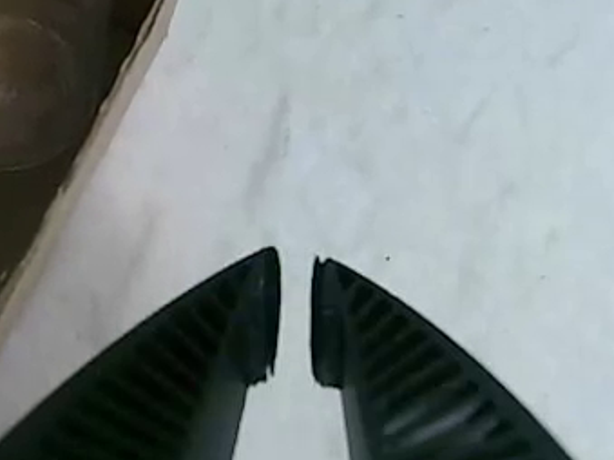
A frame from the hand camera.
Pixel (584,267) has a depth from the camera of 22.5 cm.
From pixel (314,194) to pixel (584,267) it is 8.0 cm.
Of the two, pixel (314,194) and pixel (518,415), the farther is pixel (314,194).
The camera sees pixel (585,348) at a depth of 21.4 cm.
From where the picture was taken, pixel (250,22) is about 22.5 cm away.
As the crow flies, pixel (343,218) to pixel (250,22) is 6.2 cm.
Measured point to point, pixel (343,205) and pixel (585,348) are 7.4 cm apart.
